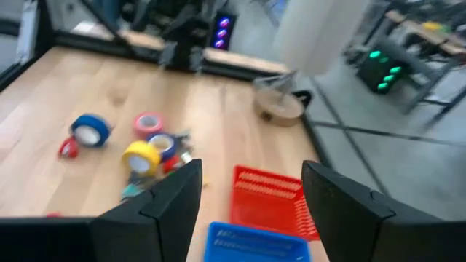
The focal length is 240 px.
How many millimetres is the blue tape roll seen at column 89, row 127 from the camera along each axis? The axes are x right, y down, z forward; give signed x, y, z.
(-248, -4, 411)
